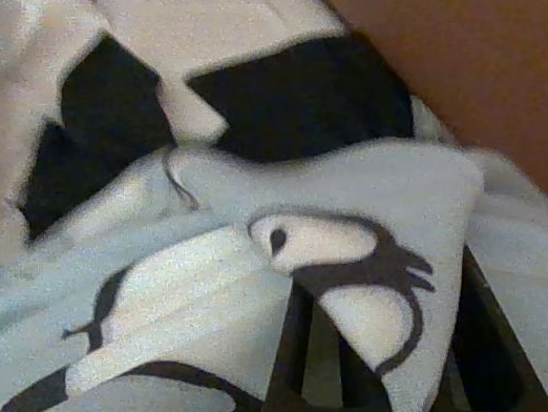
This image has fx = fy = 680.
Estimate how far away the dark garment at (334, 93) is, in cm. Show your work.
Real size ≈ 21.9 cm
Opposite edges: (222, 116), (401, 80)
Size in the image = √((401 - 222)² + (116 - 80)²) = 183 px
Distance = focal length · real size / size in the image = 680 · 21.9 / 183 = 81.4 cm
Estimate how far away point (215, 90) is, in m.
0.806
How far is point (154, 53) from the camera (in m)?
0.932
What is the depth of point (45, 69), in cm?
89.7
